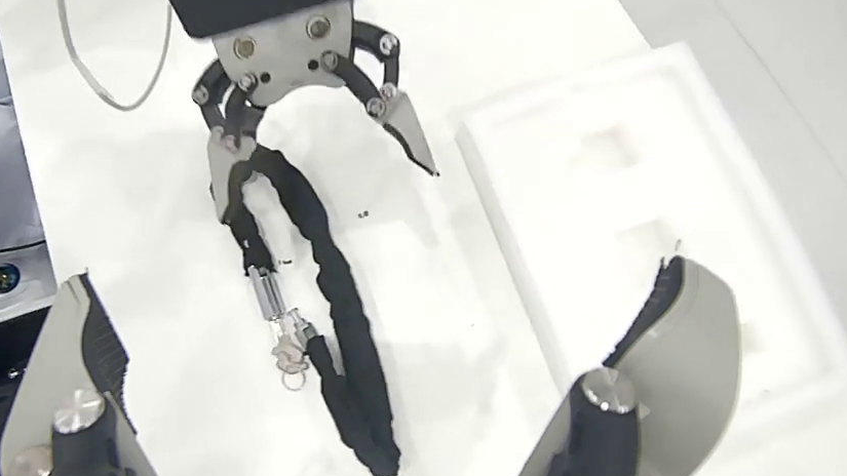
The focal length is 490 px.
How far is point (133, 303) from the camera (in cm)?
44.4
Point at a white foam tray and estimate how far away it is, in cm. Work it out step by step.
Position in the image: (606, 171)
Endpoints: (526, 308), (777, 206)
Size in pixels = √((777 − 526)² + (308 − 206)²) = 271 px
Actual size ≈ 21.7 cm
Depth = focal length × actual size / size in pixels = 490 × 21.7 / 271 = 39.2 cm
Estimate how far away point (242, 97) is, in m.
0.260
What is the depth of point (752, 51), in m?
1.064
